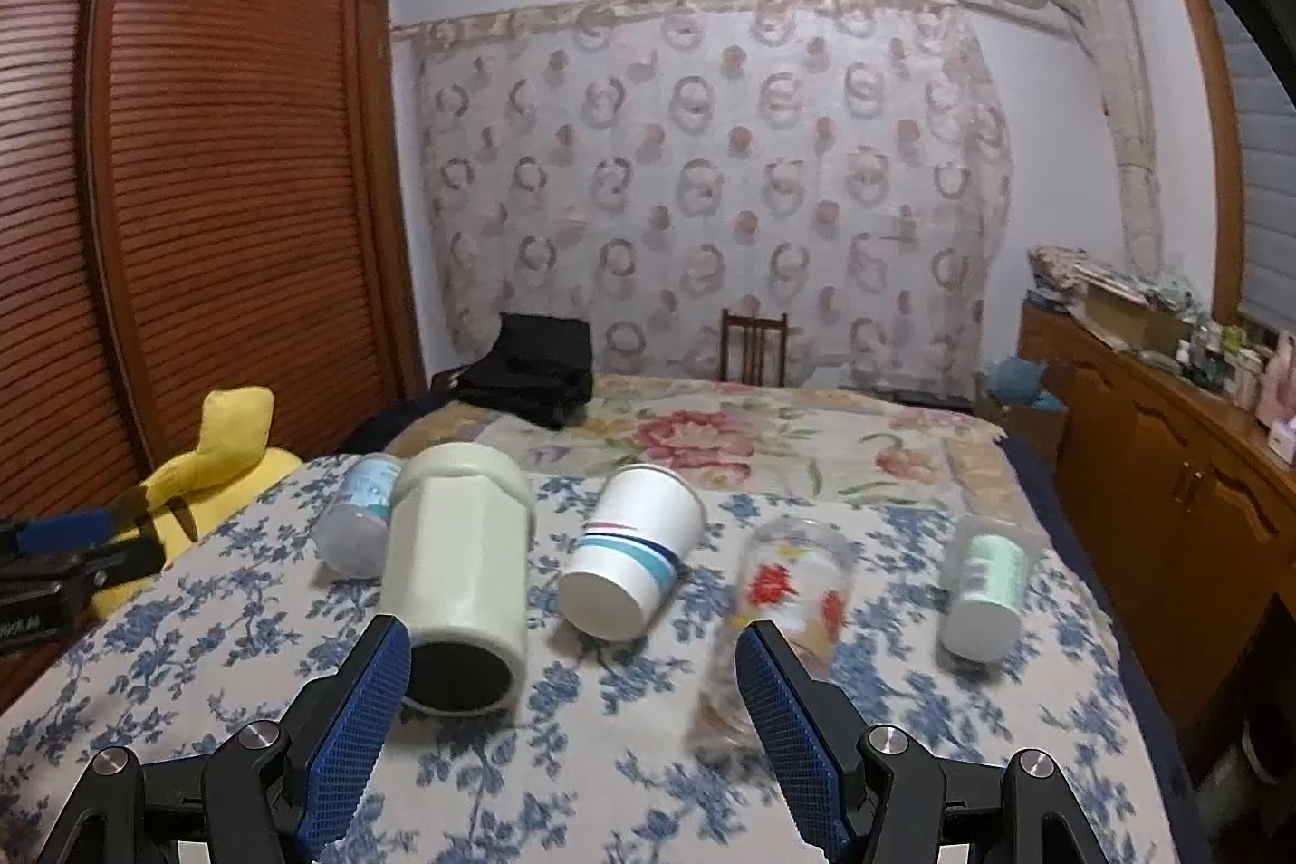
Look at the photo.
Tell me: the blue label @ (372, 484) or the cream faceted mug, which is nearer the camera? The cream faceted mug
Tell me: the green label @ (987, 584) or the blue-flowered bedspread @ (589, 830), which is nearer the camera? The blue-flowered bedspread
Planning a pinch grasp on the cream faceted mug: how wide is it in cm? Approx. 7.0 cm
